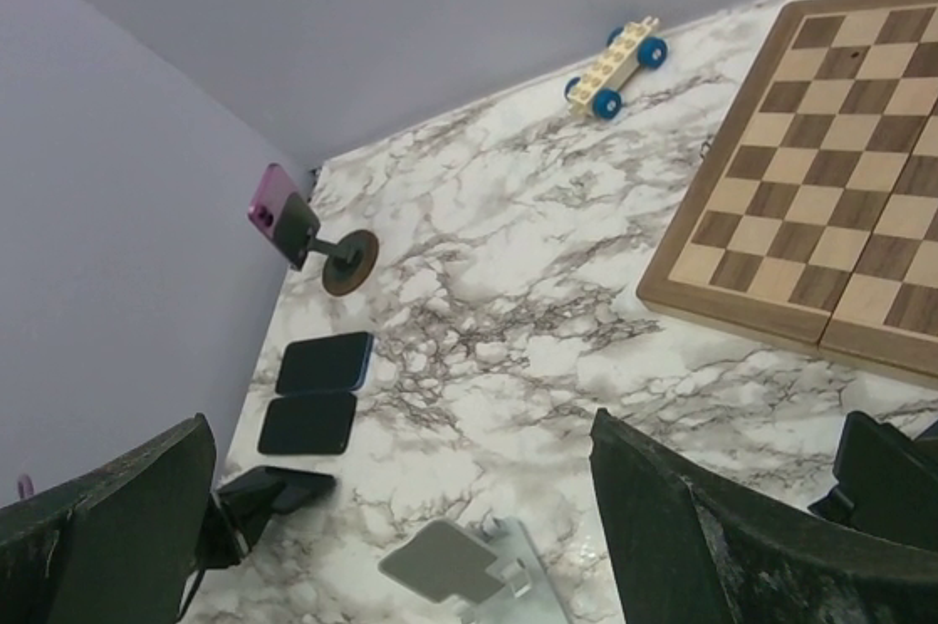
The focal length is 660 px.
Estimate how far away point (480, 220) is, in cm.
71.7
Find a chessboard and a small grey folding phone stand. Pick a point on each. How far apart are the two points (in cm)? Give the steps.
Chessboard: at (812, 240), depth ≈ 45.4 cm
Small grey folding phone stand: at (492, 571), depth ≈ 47.4 cm
Difference in the image plane ≈ 32.3 cm
Depth difference = 47.4 − 45.4 = 2.0 cm
Distance = √(difference in the image plane² + depth difference²) = √(32.3² + 2.0²) = 32.4 cm
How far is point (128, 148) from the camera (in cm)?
81.8
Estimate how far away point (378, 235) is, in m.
0.824
